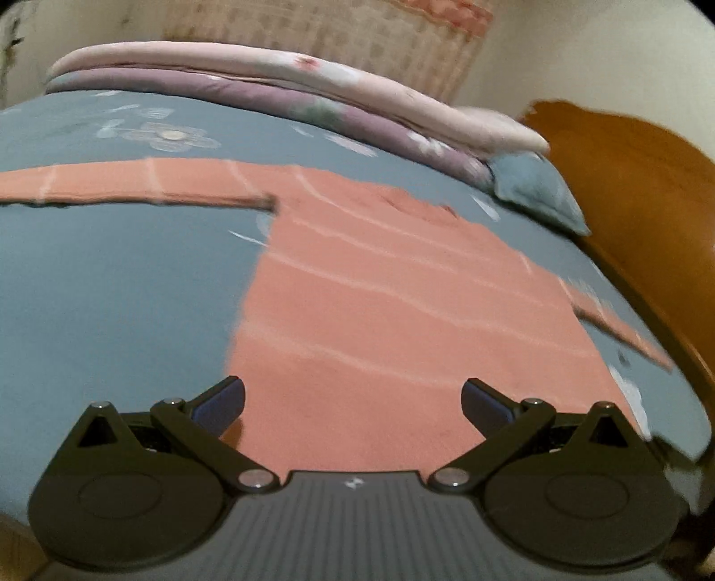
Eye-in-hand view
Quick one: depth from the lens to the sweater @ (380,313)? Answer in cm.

26.7 cm

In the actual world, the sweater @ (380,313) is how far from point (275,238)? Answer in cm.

11.5 cm

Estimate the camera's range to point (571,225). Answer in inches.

38.5 in

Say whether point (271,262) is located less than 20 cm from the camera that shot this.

no

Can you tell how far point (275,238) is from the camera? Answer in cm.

29.1 cm

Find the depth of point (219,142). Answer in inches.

19.5 in

